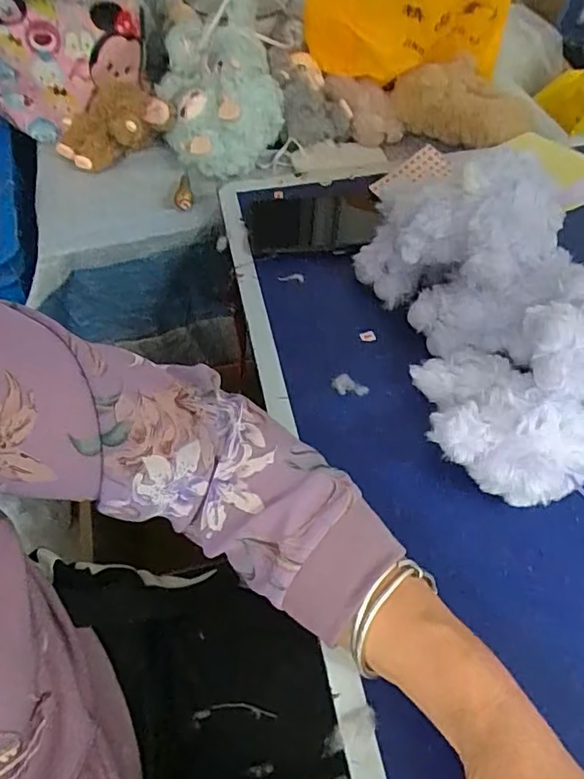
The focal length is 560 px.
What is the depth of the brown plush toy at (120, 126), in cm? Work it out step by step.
Opposite edges: (68, 160), (147, 83)
Real size: about 12.8 cm
Apparent size = sqrt((147 - 68)^2 + (160 - 83)^2) = 110 px
Distance from the camera = focal length * real size / apparent size = 560 * 12.8 / 110 = 65.2 cm
